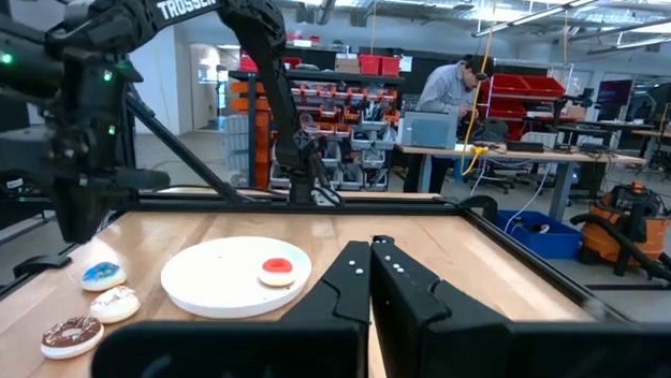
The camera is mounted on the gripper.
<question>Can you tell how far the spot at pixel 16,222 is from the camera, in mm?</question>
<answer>It's about 2414 mm away.</answer>
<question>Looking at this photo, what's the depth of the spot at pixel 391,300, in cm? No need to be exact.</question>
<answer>It's about 8 cm away.</answer>
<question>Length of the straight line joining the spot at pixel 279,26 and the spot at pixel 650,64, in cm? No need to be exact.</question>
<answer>That's roughly 617 cm.</answer>
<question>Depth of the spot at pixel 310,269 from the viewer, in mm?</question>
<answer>470 mm.</answer>
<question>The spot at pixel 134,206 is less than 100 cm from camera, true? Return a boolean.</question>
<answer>True</answer>
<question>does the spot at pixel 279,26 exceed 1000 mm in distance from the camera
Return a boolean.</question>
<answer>False</answer>
